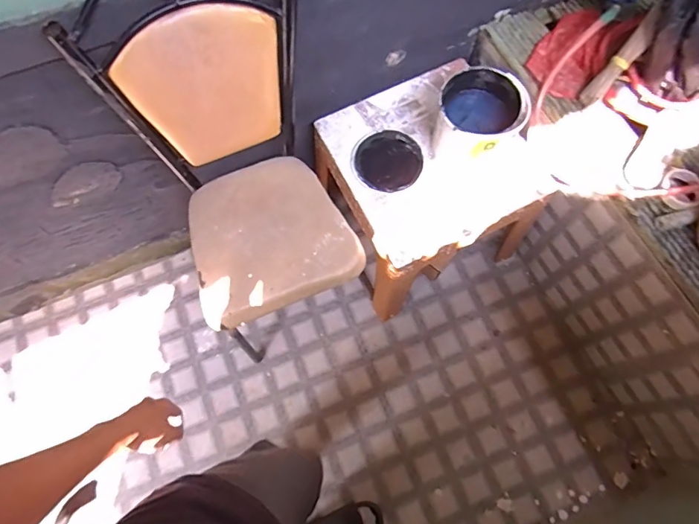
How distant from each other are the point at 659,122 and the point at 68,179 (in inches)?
52.67

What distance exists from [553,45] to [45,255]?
4.751 ft

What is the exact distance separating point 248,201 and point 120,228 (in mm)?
480

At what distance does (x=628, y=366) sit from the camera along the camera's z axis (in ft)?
4.074

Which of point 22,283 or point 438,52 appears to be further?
point 22,283

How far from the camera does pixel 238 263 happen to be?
1.034 meters

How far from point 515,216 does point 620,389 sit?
0.616 m

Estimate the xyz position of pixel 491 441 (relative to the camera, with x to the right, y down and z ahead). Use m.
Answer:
(0.413, 0.520, 1.361)

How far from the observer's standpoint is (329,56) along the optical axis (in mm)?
1092

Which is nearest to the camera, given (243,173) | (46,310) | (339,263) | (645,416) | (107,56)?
(107,56)

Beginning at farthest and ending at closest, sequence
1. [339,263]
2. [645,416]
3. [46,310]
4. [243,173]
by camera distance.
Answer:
[46,310], [645,416], [243,173], [339,263]

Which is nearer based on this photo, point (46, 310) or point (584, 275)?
point (584, 275)

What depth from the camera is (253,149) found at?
113.1cm

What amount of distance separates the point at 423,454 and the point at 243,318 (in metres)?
0.706

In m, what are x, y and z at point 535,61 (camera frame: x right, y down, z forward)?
(0.453, -0.489, 1.142)

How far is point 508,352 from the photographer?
4.759 ft

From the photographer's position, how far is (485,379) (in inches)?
56.45

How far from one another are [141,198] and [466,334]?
1.023 metres

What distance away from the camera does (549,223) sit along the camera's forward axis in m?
1.288

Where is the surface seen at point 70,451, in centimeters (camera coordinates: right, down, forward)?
(-27.5, 18.7, 46.2)

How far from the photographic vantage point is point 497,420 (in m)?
1.382

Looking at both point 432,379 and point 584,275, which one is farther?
point 432,379

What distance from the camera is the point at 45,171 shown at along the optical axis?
1.014m
